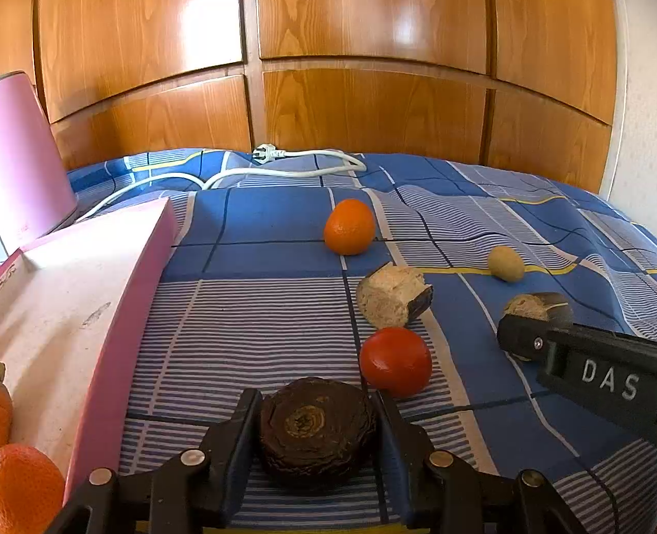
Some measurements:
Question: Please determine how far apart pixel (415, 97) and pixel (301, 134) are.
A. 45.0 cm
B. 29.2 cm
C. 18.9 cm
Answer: C

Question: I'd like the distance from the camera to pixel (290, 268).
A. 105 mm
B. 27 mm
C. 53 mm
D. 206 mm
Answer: D

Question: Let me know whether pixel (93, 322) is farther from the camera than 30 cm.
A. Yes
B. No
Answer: B

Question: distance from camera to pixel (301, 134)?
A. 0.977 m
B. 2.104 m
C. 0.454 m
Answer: C

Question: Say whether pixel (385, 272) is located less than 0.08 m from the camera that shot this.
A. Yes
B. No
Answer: B

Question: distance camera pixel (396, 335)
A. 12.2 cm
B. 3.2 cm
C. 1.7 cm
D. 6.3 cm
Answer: A

